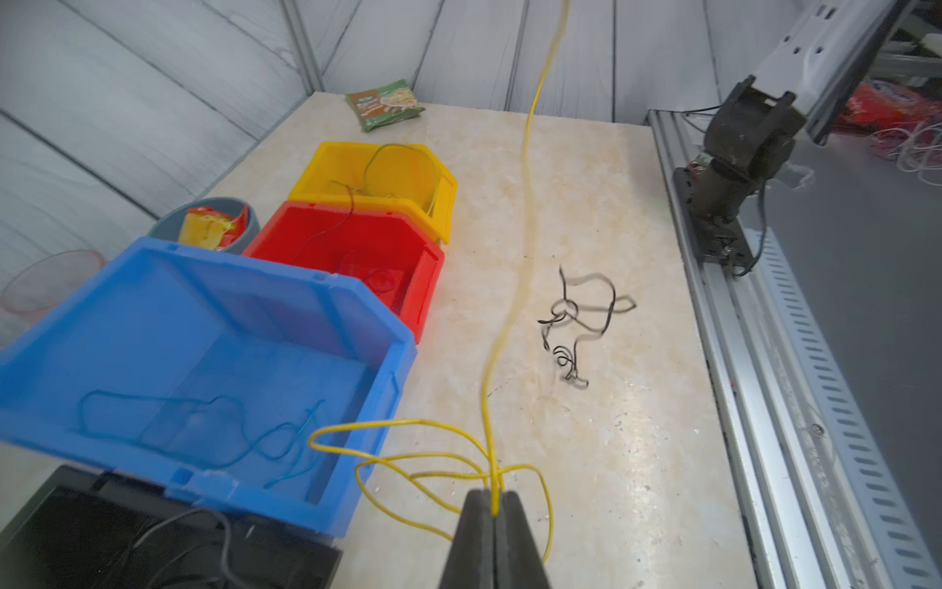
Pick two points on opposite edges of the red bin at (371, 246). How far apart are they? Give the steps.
Physical span ≈ 18.4 cm
Edges: (277, 210), (433, 289)
Span in pixels = √((433 − 277)² + (289 − 210)²) = 175 px
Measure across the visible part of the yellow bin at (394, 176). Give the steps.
Physical span ≈ 18.2 cm
Edges: (311, 160), (453, 199)
Span in pixels = √((453 − 311)² + (199 − 160)²) = 147 px
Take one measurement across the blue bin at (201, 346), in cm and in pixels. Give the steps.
Physical span ≈ 16.3 cm
Edges: (174, 497), (230, 254)
Span in pixels = √((230 − 174)² + (497 − 254)²) = 249 px
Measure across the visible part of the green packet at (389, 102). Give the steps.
Physical span ≈ 11.6 cm
Edges: (356, 113), (413, 95)
Span in pixels = √((413 − 356)² + (113 − 95)²) = 60 px
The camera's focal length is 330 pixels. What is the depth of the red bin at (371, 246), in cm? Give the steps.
Depth = focal length × physical span ÷ span in pixels = 330 × 18.4 ÷ 175 = 34.7 cm
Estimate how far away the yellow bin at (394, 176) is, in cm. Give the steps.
Depth = focal length × physical span ÷ span in pixels = 330 × 18.2 ÷ 147 = 40.9 cm
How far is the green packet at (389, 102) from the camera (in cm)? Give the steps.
Depth = focal length × physical span ÷ span in pixels = 330 × 11.6 ÷ 60 = 63.8 cm
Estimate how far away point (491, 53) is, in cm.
64.3
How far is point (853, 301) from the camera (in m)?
0.39
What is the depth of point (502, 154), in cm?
55.8
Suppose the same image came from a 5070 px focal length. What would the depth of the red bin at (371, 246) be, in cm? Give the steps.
Depth = focal length × physical span ÷ span in pixels = 5070 × 18.4 ÷ 175 = 533.1 cm
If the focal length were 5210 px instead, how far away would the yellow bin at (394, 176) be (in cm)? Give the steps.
Depth = focal length × physical span ÷ span in pixels = 5210 × 18.2 ÷ 147 = 645.0 cm
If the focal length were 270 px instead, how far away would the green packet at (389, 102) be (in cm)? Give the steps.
Depth = focal length × physical span ÷ span in pixels = 270 × 11.6 ÷ 60 = 52.2 cm
